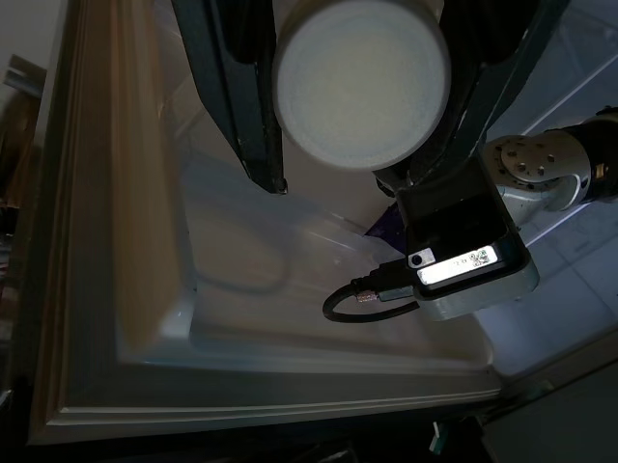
At what distance from the camera does the point at (234, 393) appear? Roughly is fine. Reply in plain English.
The point at (234, 393) sits about 213 mm away.

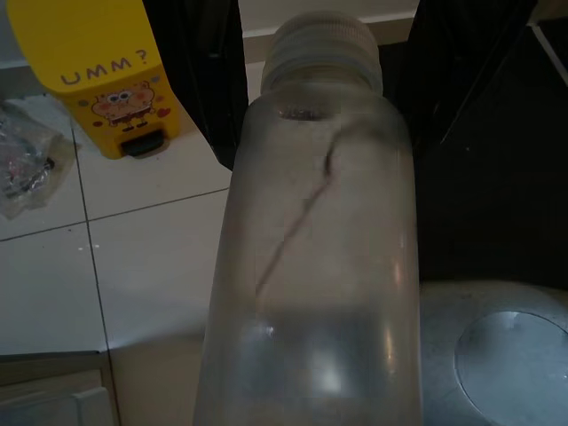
At what distance from the camera does the point at (352, 177) appear? Roughly is fine. Reply in plain English.
The point at (352, 177) sits about 67 mm away.

